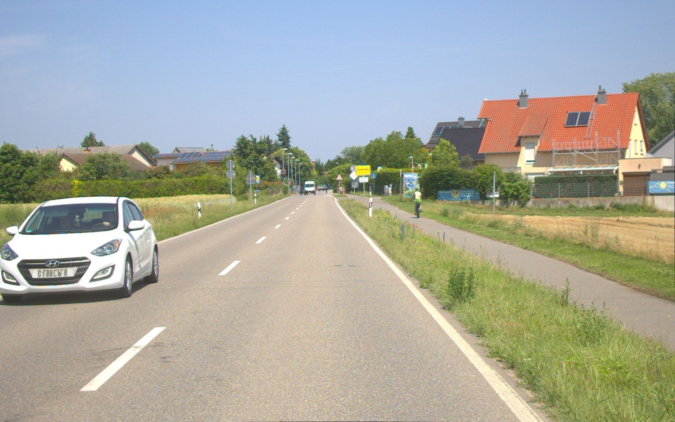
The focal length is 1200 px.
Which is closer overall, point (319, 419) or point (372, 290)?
point (319, 419)

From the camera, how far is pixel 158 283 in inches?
754

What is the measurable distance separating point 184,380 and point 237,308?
5615 mm

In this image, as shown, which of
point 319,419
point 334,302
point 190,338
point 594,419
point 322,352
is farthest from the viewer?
point 334,302

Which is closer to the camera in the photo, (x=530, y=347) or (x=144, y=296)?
(x=530, y=347)

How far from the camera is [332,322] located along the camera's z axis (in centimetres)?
1358

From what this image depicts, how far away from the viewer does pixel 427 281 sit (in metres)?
19.0

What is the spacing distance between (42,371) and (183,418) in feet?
8.38

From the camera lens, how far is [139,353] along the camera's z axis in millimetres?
10963

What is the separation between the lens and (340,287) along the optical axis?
1825 cm

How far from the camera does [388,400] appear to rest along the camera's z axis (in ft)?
28.3

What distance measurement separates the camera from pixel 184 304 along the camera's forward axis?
51.1 feet

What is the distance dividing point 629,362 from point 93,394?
4.17 m

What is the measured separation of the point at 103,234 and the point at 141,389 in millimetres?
8743

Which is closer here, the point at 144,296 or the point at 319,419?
the point at 319,419

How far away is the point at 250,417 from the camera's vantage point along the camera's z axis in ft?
25.9

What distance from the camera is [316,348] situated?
1133 centimetres

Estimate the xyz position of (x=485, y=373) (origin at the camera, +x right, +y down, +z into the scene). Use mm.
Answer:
(1213, 1340, 9747)

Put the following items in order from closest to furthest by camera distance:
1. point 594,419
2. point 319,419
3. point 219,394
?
point 594,419, point 319,419, point 219,394

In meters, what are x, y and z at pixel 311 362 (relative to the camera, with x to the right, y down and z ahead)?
(-0.21, 1.34, 10.47)

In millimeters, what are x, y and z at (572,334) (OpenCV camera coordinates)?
(2280, 1218, 11590)

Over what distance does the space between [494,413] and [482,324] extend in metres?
4.52

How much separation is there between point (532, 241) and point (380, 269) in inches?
704
